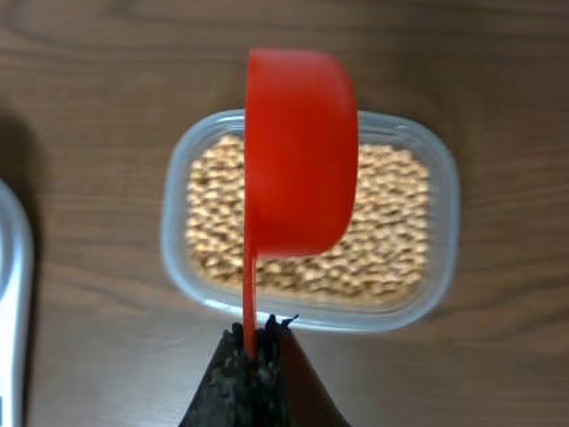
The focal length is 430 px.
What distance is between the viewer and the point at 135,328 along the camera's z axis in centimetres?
31.9

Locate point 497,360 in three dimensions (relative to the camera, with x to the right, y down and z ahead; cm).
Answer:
(13.6, 9.4, 29.0)

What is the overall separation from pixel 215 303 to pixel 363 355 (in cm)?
11.9

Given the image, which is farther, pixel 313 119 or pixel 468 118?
pixel 468 118

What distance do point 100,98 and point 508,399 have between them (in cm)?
36.2

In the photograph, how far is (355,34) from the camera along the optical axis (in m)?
0.32

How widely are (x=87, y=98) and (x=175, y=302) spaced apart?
0.590 ft

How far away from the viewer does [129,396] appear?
0.32 m

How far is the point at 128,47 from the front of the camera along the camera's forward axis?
13.25 inches

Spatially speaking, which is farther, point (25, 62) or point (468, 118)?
point (25, 62)

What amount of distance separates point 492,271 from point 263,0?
0.25 m

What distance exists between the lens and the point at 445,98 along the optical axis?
0.31 metres

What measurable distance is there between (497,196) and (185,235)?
8.07 inches

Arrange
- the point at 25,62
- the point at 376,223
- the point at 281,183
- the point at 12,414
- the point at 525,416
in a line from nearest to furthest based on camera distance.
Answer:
the point at 281,183 < the point at 376,223 < the point at 525,416 < the point at 12,414 < the point at 25,62

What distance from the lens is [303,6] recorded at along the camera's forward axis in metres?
0.32

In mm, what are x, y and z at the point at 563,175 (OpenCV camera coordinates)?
(179, -25, 294)

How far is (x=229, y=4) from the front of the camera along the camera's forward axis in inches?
12.95

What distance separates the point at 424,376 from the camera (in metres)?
0.29

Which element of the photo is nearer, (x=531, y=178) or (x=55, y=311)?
(x=531, y=178)

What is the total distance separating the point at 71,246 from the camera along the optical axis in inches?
12.99

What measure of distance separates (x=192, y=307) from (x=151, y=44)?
208mm

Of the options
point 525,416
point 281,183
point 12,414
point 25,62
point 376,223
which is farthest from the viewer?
point 25,62

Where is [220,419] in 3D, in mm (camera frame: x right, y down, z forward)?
(-10, 31, 64)
